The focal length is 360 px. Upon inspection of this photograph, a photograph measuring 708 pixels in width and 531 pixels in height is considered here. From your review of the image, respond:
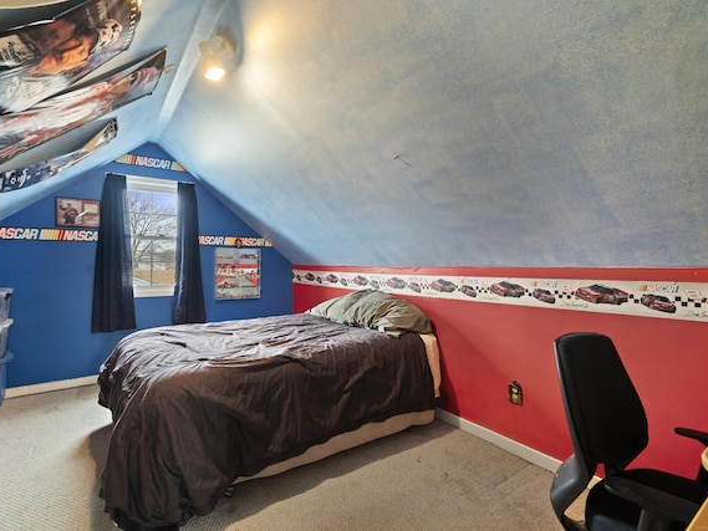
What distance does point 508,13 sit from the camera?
127 centimetres

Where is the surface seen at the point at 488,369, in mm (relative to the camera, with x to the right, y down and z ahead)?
(963, 753, 2601)

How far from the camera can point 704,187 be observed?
1405 millimetres

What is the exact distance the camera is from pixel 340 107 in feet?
6.75

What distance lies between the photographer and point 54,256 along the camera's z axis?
3429 millimetres

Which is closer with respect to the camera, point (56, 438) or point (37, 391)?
point (56, 438)

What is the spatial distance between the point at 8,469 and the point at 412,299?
118 inches

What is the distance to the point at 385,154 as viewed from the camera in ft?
7.17

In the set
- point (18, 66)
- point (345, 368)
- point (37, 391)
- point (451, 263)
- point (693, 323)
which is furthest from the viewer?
point (37, 391)

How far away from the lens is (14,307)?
323cm

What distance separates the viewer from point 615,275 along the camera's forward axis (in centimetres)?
199

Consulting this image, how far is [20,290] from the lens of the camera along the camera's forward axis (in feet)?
10.7

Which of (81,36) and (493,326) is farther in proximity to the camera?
(493,326)

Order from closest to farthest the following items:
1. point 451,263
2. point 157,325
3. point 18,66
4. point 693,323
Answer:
point 18,66, point 693,323, point 451,263, point 157,325

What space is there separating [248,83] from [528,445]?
9.81 ft

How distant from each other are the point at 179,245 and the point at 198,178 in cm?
84

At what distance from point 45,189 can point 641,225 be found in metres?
4.36

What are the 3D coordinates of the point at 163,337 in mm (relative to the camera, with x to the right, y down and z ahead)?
(-1417, 537, 2603)

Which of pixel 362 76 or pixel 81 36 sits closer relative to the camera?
pixel 81 36

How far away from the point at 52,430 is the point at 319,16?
130 inches

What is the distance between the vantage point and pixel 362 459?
2335 mm

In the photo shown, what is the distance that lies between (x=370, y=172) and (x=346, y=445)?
1.81m

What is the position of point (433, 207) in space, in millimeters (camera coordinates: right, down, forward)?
(517, -381, 2347)
